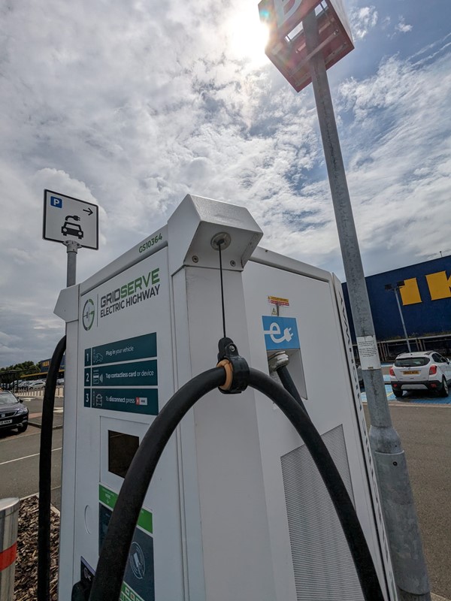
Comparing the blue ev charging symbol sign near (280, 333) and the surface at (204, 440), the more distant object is the blue ev charging symbol sign near (280, 333).
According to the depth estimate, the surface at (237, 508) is 43.9 inches from the camera.
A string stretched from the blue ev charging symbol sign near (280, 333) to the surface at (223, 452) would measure 24.1 inches.
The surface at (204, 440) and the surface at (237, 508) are 9.4 inches apart.
